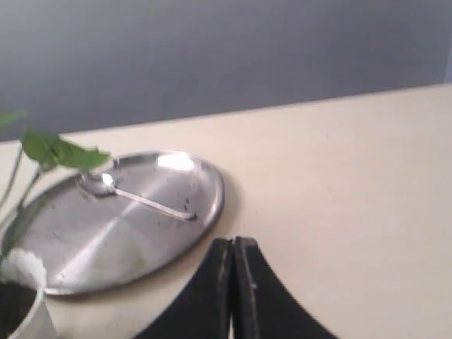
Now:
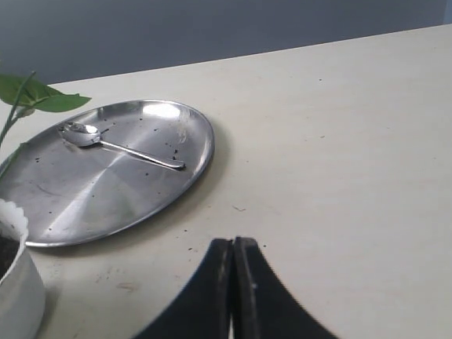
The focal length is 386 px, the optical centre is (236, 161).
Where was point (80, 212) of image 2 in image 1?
[93, 259]
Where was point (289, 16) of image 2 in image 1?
[296, 74]
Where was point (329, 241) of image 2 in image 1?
[337, 294]
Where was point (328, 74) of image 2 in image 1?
[333, 129]
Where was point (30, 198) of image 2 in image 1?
[44, 245]
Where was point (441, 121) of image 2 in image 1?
[443, 177]
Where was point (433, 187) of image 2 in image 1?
[438, 242]
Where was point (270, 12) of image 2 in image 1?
[278, 70]
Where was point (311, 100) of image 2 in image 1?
[317, 155]
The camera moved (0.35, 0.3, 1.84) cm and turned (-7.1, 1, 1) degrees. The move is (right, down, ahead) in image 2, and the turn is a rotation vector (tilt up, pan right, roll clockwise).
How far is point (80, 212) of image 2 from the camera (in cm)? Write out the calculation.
In image 1: (93, 259)
Lens distortion: small
Corrected for the turn = (93, 259) rotated by (7.1, -1, -1) degrees = (90, 212)
Disparity in x = 90 - 80 = 10 px
Pixels from centre = 90 - 236 = -146 px
Depth = (focal length × move right - pixels from centre × move ahead) / disparity = (386 × 0.35 - (-146) × 1.84) / 10 = (135.1 - (-268.64)) / 10 = 403.74 / 10 = 40.4 cm
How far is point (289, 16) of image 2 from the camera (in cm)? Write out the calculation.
In image 1: (296, 74)
Lens distortion: small
Corrected for the turn = (296, 74) rotated by (7.1, -1, -1) degrees = (289, 21)
Disparity in y = 21 - 16 = 5 px, too small to triangulate
Depth ≈ 86.7 cm
